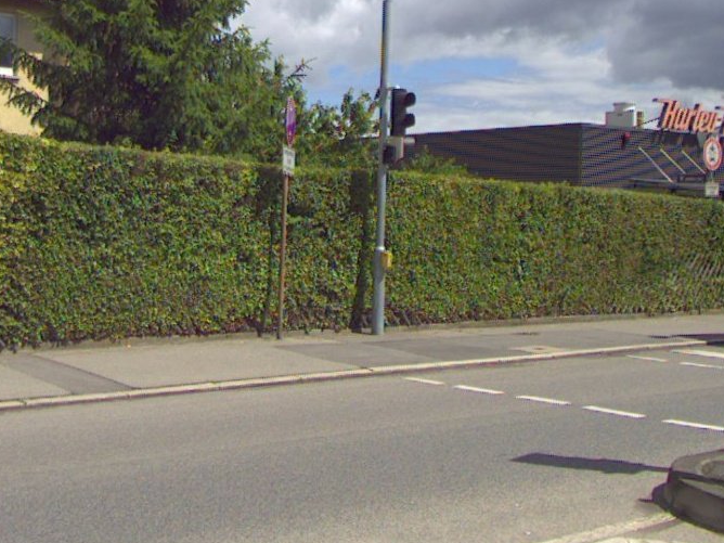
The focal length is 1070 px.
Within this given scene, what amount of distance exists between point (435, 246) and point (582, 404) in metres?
6.29

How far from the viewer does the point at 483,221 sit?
16200 mm

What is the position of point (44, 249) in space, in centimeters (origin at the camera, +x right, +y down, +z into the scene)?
(-335, -21, 1096)

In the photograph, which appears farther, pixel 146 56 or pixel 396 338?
pixel 146 56

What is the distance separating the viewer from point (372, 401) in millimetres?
9141

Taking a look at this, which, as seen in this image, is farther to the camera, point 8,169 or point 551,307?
point 551,307

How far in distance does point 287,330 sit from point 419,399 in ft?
13.6

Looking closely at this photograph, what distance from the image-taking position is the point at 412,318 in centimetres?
1527

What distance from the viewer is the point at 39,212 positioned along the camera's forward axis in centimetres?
1088

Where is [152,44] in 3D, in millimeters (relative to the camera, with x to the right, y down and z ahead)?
(-3167, -3315, 15869)

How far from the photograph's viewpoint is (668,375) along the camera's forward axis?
1152cm

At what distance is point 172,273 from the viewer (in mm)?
12208

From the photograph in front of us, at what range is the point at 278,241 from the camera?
13263 mm

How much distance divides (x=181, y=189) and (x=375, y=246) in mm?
3019

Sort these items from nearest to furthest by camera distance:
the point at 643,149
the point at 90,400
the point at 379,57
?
1. the point at 90,400
2. the point at 379,57
3. the point at 643,149

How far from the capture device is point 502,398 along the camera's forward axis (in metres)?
9.45

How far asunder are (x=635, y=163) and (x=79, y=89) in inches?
864

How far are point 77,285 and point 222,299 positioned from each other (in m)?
2.08

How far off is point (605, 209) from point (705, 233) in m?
3.16

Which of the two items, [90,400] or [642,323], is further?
[642,323]

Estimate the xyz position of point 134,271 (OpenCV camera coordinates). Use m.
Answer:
(-2.55, 0.01, 11.82)

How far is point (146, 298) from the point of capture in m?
12.0

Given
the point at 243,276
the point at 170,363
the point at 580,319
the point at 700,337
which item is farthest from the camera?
the point at 580,319
